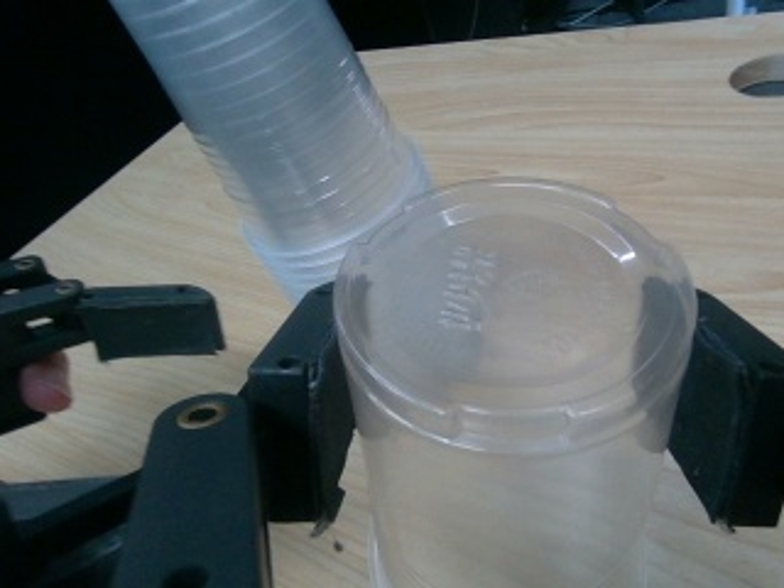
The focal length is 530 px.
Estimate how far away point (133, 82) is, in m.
0.995
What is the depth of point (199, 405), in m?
0.071
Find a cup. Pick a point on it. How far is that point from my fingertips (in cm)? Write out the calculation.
Where the fingertips would meet: pixel (492, 324), depth ≈ 11.2 cm
Cup: pixel (518, 300), depth ≈ 8.3 cm
Forward = object depth − fingertip depth = 8.3 − 11.2 = -2.9 cm
Right of the fingertips ≈ 0.2 cm
Down from the fingertips ≈ -0.5 cm
Distance = √(forward² + right² + down²) = √((-2.9)² + 0.2² + (-0.5)²) = 2.9 cm
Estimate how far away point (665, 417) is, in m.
0.078
